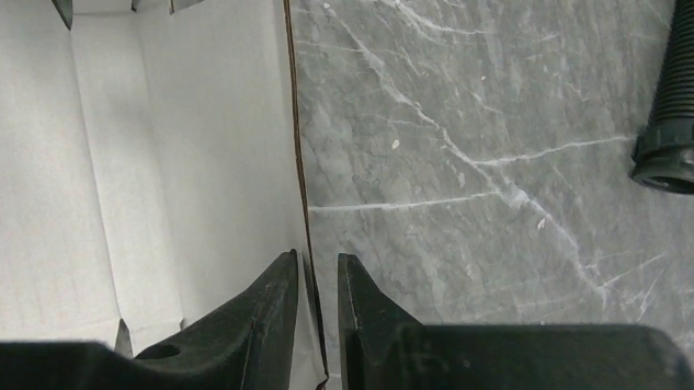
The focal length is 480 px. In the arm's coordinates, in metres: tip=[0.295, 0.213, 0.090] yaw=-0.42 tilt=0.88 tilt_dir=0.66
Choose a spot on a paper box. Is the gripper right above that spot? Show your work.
Paper box: pixel (83, 207)
Going straight down, the gripper lands at: (237, 226)
Offset right in the image ≈ -0.063 m
Offset up in the image ≈ 0.013 m
Image right, in the arm's axes = (cos(yaw), sin(yaw)) = (cos(-0.42), sin(-0.42)) = (0.913, -0.408)
Image up, in the arm's axes = (-sin(yaw), cos(yaw)) = (0.408, 0.913)
Move = offset right × image right + offset up × image up = -0.063 × (0.913, -0.408) + 0.013 × (0.408, 0.913) = (-0.052, 0.038) m
New position = tip + move = (0.295, 0.213) + (-0.052, 0.038) = (0.243, 0.251) m
Length of the move = √((-0.052)² + 0.038²) = 0.064 m
Lined up (within 0.02 m)? 0.064 ≥ 0.02, so no
